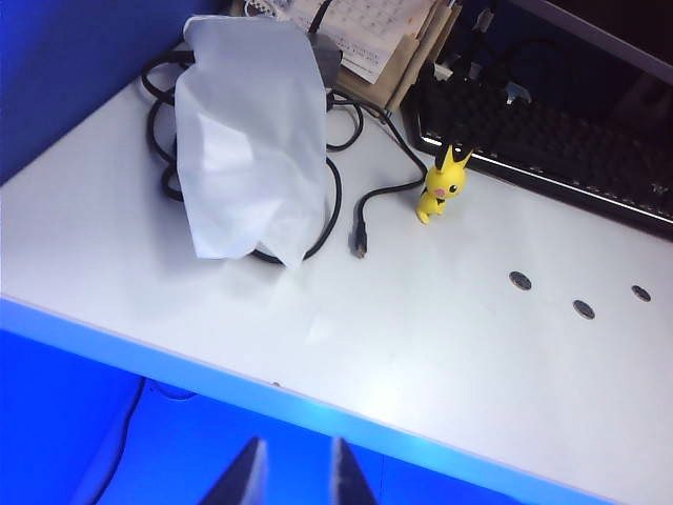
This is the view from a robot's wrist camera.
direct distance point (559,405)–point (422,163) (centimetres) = 24.5
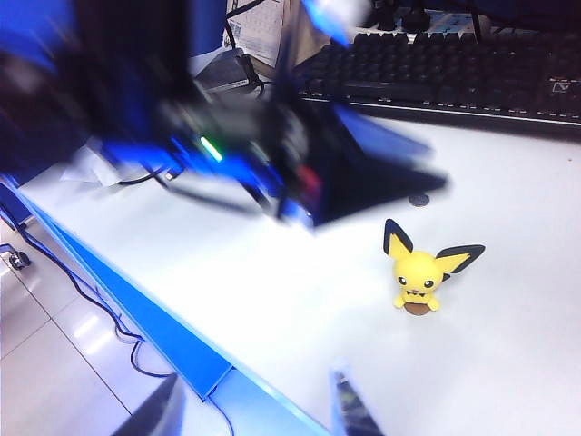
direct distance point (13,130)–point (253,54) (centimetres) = 47.1
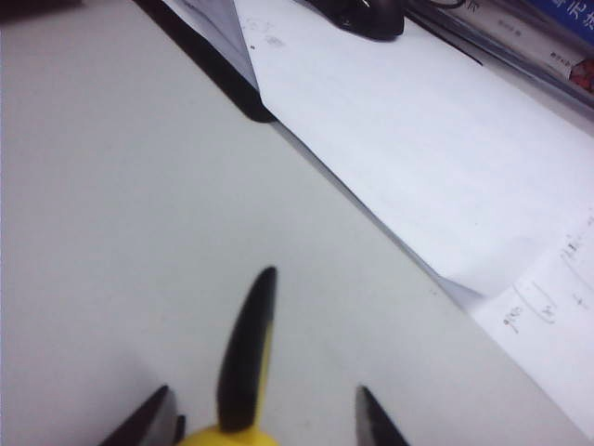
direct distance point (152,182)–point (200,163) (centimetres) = 2.5
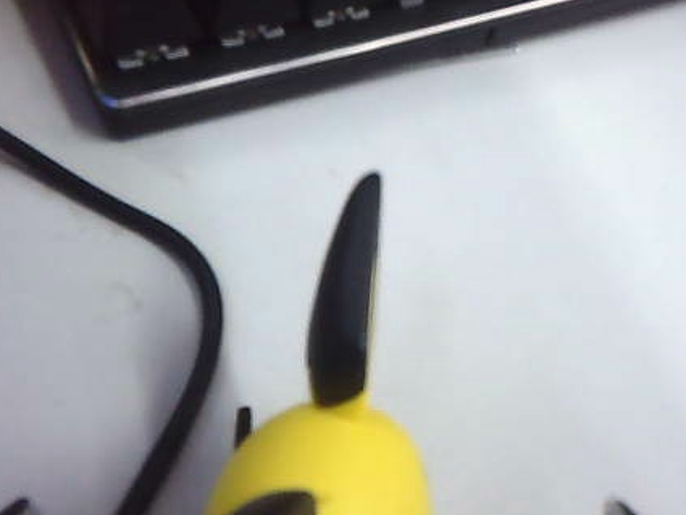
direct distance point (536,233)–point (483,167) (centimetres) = 2.3
